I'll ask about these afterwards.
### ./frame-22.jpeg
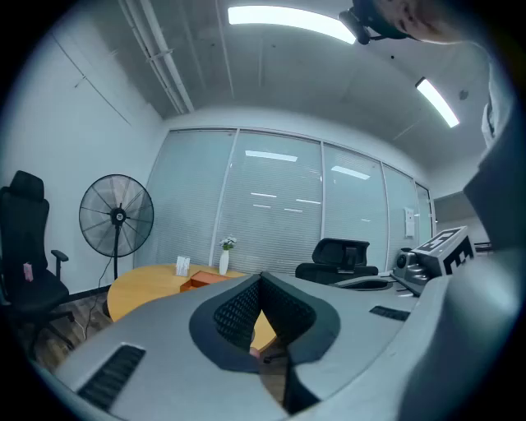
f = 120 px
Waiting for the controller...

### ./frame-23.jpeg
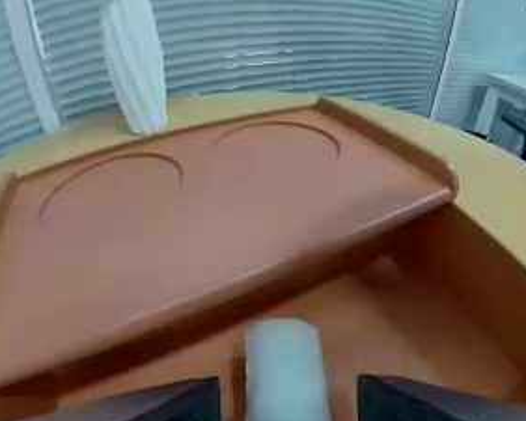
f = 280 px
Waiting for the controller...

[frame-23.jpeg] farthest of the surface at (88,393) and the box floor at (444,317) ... box floor at (444,317)
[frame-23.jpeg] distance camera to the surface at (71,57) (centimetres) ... 43
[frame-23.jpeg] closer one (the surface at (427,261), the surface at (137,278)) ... surface at (137,278)
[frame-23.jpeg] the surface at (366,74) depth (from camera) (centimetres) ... 72
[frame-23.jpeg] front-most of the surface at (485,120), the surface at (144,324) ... surface at (144,324)
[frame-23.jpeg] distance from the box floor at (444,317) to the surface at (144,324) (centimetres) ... 16
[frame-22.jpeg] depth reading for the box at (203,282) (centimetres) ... 62
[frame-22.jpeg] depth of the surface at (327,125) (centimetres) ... 151
